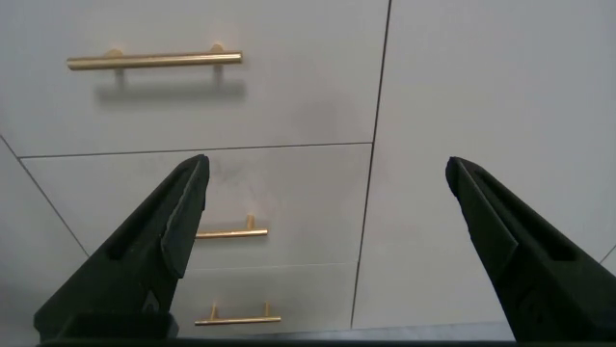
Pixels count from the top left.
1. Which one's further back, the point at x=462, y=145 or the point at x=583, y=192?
point at x=583, y=192
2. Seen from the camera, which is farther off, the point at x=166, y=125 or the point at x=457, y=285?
point at x=457, y=285
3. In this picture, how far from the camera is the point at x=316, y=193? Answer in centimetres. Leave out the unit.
39.7
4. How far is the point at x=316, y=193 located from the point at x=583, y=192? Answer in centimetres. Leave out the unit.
38.3
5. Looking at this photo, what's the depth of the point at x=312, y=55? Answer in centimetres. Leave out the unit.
28.5
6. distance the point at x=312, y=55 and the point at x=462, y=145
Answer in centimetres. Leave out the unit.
20.7
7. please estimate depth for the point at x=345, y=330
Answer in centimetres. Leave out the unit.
65.6
